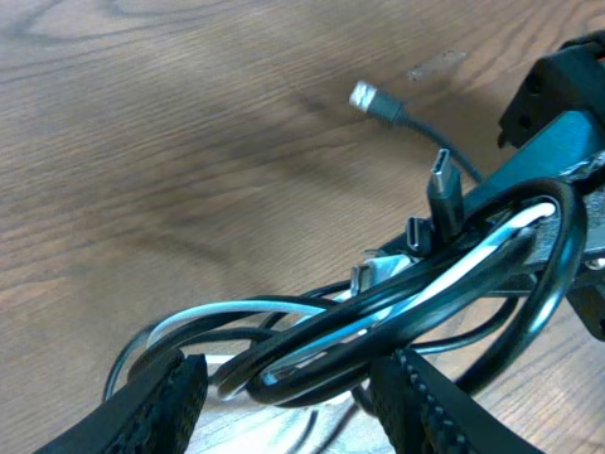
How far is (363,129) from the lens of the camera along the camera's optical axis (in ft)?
1.39

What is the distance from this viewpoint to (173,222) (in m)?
0.36

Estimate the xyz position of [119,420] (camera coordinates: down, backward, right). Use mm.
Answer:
(30, -63, -29)

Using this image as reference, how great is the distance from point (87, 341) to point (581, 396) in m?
0.44

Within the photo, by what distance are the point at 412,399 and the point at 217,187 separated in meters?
0.32

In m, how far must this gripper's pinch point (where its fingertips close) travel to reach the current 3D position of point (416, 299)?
0.04

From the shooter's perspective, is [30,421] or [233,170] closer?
[30,421]

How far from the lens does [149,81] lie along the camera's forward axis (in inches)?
15.59

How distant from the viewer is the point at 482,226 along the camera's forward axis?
4.76 inches

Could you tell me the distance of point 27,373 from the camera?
0.30m

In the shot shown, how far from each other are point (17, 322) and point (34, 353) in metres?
0.03

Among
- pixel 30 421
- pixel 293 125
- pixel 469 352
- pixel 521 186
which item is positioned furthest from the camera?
pixel 293 125

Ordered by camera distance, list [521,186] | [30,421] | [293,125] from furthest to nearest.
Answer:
[293,125], [30,421], [521,186]

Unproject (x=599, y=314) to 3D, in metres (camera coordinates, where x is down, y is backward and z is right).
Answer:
(0.034, -0.159, 0.114)

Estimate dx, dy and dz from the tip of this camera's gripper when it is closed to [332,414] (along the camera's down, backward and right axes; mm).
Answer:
(121, -242, 27)

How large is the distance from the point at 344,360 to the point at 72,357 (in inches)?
11.59

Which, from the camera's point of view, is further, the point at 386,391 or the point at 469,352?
the point at 469,352

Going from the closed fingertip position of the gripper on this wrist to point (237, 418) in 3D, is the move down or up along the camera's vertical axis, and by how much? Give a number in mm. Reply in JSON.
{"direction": "down", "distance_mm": 118}

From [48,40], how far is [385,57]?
34.5cm

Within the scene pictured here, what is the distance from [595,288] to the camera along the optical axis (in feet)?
0.51

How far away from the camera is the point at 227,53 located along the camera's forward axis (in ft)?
1.38

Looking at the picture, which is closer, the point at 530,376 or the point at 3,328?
the point at 3,328

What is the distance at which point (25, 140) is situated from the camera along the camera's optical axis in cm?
35.7

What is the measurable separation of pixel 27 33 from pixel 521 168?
456mm

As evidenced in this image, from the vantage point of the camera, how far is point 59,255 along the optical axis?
0.33 meters

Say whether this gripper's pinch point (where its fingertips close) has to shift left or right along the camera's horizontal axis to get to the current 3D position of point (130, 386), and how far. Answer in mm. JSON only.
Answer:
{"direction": "left", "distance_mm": 28}

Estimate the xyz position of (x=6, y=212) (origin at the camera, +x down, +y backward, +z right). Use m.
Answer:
(-0.012, -0.336, -0.249)
